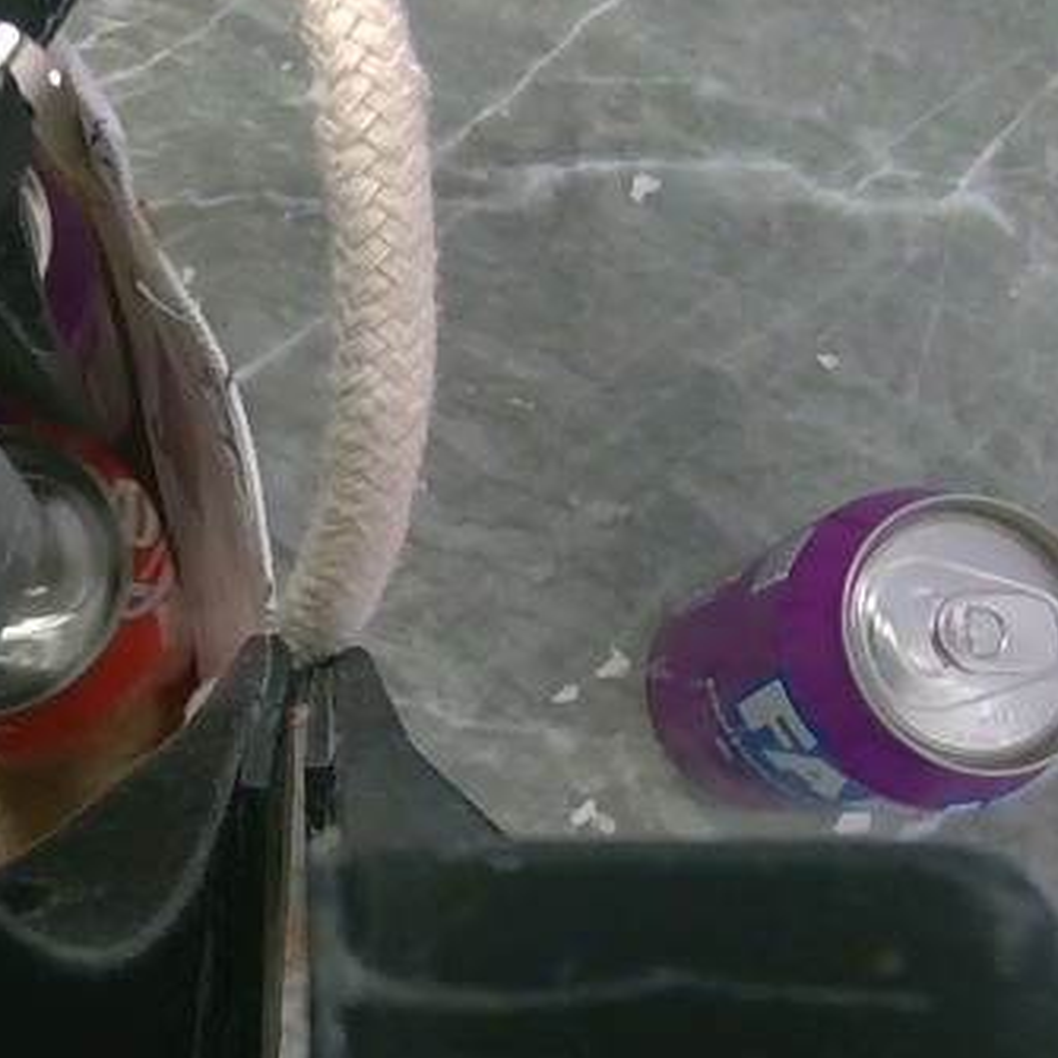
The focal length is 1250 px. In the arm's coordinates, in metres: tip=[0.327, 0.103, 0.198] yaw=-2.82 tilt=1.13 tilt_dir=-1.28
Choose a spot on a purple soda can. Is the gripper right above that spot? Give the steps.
Purple soda can: at (910, 654)
Where the gripper would land: (305, 755)
Offset right in the picture ~ 0.113 m
Offset up in the picture ~ 0.013 m
Picture right, in the arm's axes = (cos(yaw), sin(yaw)) = (cos(-2.82), sin(-2.82)) = (-0.949, -0.316)
Picture up, in the arm's axes = (-sin(yaw), cos(yaw)) = (0.316, -0.949)
Move = offset right * picture right + offset up * picture up = 0.113 * (-0.949, -0.316) + 0.013 * (0.316, -0.949) = (-0.103, -0.048) m
Goal = tip + move = (0.327, 0.103) + (-0.103, -0.048) = (0.224, 0.055) m
Distance to move = sqrt((-0.103)**2 + (-0.048)**2) = 0.114 m
Lined up (within 0.02 m)? 0.114 >= 0.02, so no
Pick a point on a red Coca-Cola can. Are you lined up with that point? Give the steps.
Red Coca-Cola can: at (87, 676)
Where the gripper would land: (305, 755)
Offset right in the picture ~ -0.042 m
Offset up in the picture ~ 0.008 m
Picture right, in the arm's axes = (cos(yaw), sin(yaw)) = (cos(-2.82), sin(-2.82)) = (-0.949, -0.316)
Picture up, in the arm's axes = (-sin(yaw), cos(yaw)) = (0.316, -0.949)
Move = offset right * picture right + offset up * picture up = -0.042 * (-0.949, -0.316) + 0.008 * (0.316, -0.949) = (0.042, 0.006) m
Goal = tip + move = (0.327, 0.103) + (0.042, 0.006) = (0.369, 0.109) m
Distance to move = sqrt(0.042**2 + 0.006**2) = 0.042 m
Lined up (within 0.02 m)? 0.042 >= 0.02, so no
